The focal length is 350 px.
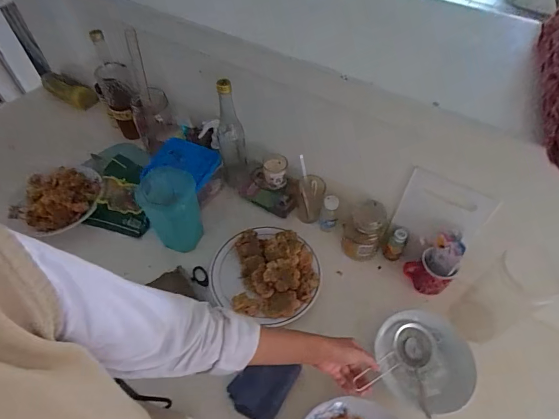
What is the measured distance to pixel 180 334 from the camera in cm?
39.2

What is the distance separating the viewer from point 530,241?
21.70 inches

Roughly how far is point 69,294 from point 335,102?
19.42 inches

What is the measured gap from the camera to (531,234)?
1.793 ft

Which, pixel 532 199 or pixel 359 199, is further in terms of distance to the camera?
pixel 359 199

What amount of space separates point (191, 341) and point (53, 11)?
822 mm

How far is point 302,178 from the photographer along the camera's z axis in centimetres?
77.0

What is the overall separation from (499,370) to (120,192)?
81.9cm

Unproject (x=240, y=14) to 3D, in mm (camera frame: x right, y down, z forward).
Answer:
(-111, -555, 1012)

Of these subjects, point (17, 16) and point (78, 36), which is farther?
point (17, 16)

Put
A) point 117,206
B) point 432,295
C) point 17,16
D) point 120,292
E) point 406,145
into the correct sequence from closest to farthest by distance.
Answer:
point 120,292 < point 406,145 < point 432,295 < point 117,206 < point 17,16

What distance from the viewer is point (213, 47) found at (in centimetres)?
64.8

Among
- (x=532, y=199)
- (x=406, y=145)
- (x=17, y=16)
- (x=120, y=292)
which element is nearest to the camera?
(x=120, y=292)

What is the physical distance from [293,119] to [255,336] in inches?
16.30

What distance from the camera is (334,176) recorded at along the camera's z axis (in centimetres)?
73.9

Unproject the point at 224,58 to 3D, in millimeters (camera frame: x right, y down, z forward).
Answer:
(-101, -278, 655)

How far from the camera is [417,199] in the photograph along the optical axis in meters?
0.646

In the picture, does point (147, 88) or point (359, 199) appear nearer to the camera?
point (359, 199)

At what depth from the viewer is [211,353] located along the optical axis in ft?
1.383

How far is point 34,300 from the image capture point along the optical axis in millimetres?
230

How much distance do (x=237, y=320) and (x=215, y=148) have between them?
1.589 feet

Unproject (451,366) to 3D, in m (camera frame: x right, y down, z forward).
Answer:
(0.292, 0.266, 0.602)

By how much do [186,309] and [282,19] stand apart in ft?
3.026
